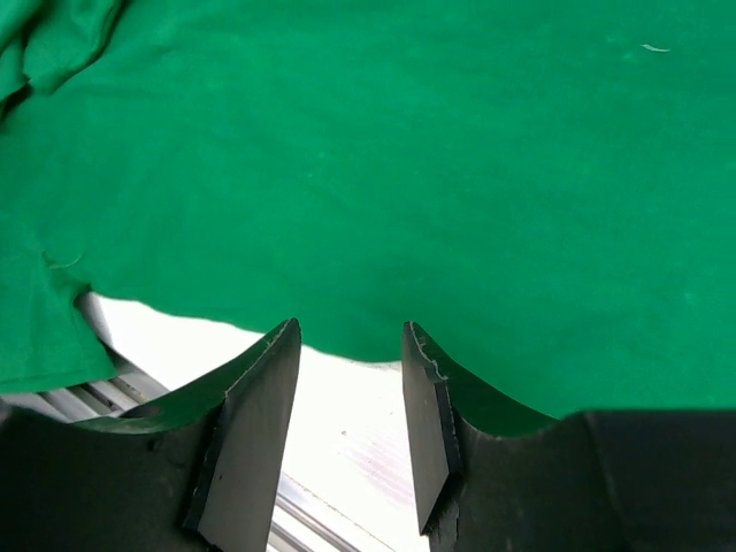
Query: Estimate the true distance between the green hem @ [345, 327] and the spot at [593, 48]. Use metres. Just the number.
Result: 0.166
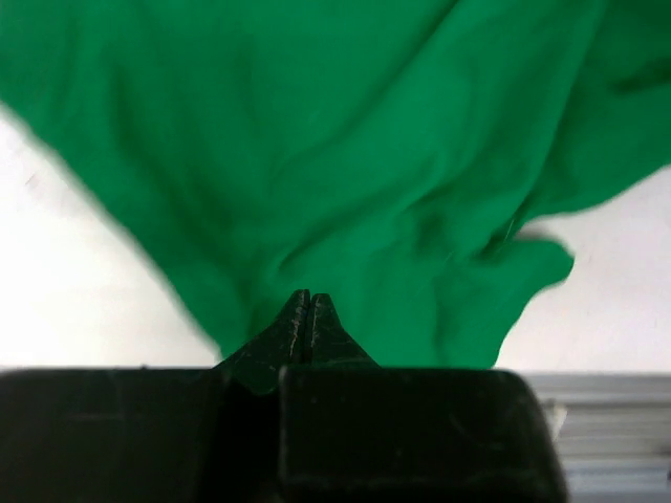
Query: Estimate the true distance between the spot at [147, 316] and the green cloth @ [367, 157]. Use metres. Just the number.
Result: 0.149
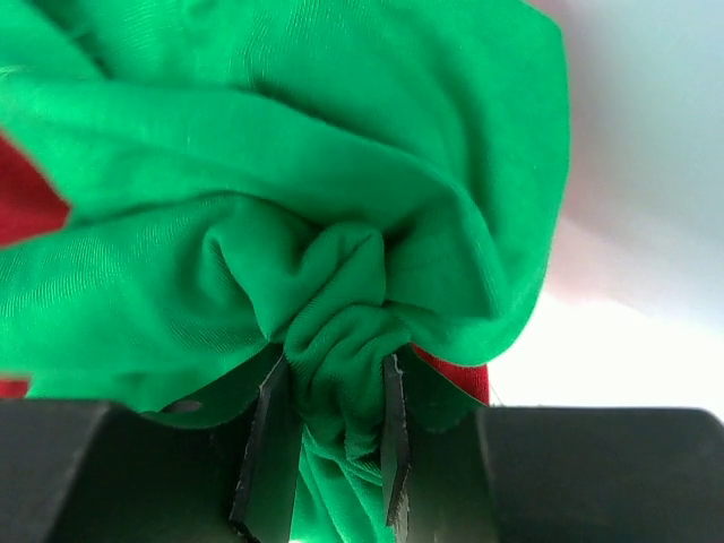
Query: Estimate the true distance between the green t-shirt @ [282, 170] and the spot at [381, 312]. Use metres. Just the number.
Result: 0.047
